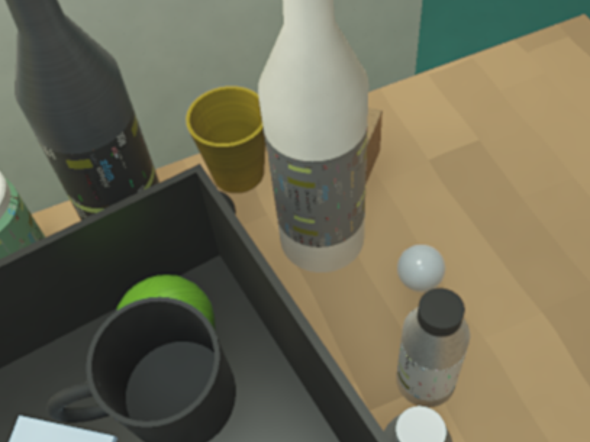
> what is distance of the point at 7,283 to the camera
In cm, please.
52.0 cm
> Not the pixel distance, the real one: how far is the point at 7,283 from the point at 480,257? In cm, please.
38.6 cm
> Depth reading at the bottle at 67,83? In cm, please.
48.2 cm
